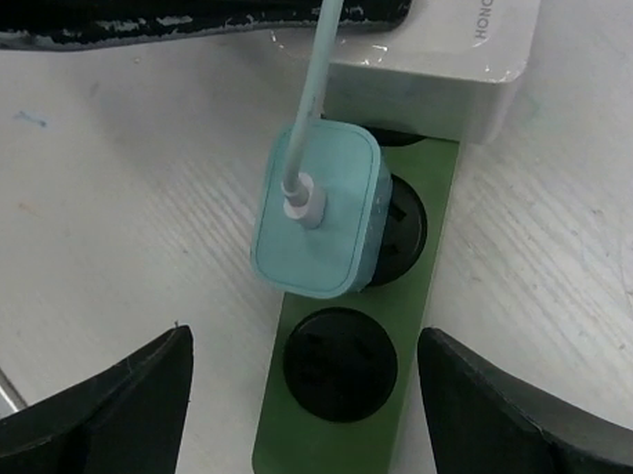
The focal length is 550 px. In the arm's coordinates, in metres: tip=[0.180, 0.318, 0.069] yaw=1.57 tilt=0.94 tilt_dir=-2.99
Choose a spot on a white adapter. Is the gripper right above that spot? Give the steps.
White adapter: at (441, 78)
Spot straight below the gripper: (320, 336)
Offset right in the picture ≈ 0.036 m
Offset up in the picture ≈ 0.058 m
Picture right, in the arm's axes = (cos(yaw), sin(yaw)) = (cos(1.57), sin(1.57)) = (0.001, 1.000)
Picture up, in the arm's axes = (-sin(yaw), cos(yaw)) = (-1.000, 0.001)
Move = offset right · picture right + offset up · picture up = 0.036 · (0.001, 1.000) + 0.058 · (-1.000, 0.001) = (-0.058, 0.036) m
New position = tip + move = (0.180, 0.318) + (-0.058, 0.036) = (0.122, 0.354) m
Length of the move = √((-0.058)² + 0.036²) = 0.068 m
Lined up (within 0.02 m)? 0.068 ≥ 0.02, so no
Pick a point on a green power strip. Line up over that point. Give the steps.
Green power strip: at (313, 460)
Spot straight below the gripper: (320, 336)
Offset right in the picture ≈ -0.004 m
Offset up in the picture ≈ -0.040 m
Picture right, in the arm's axes = (cos(yaw), sin(yaw)) = (cos(1.57), sin(1.57)) = (0.001, 1.000)
Picture up, in the arm's axes = (-sin(yaw), cos(yaw)) = (-1.000, 0.001)
Move = offset right · picture right + offset up · picture up = -0.004 · (0.001, 1.000) + (-0.040) · (-1.000, 0.001) = (0.040, -0.004) m
New position = tip + move = (0.180, 0.318) + (0.040, -0.004) = (0.220, 0.314) m
Length of the move = √(0.040² + (-0.004)²) = 0.040 m
Lined up before the move (within 0.02 m)? 0.040 ≥ 0.02, so no
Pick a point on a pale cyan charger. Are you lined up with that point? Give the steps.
Pale cyan charger: at (321, 220)
Spot straight below the gripper: (320, 336)
Offset right in the picture ≈ 0.008 m
Offset up in the picture ≈ 0.031 m
Picture right, in the arm's axes = (cos(yaw), sin(yaw)) = (cos(1.57), sin(1.57)) = (0.001, 1.000)
Picture up, in the arm's axes = (-sin(yaw), cos(yaw)) = (-1.000, 0.001)
Move = offset right · picture right + offset up · picture up = 0.008 · (0.001, 1.000) + 0.031 · (-1.000, 0.001) = (-0.031, 0.008) m
New position = tip + move = (0.180, 0.318) + (-0.031, 0.008) = (0.149, 0.326) m
Length of the move = √((-0.031)² + 0.008²) = 0.032 m
Lined up (within 0.02 m)? 0.032 ≥ 0.02, so no
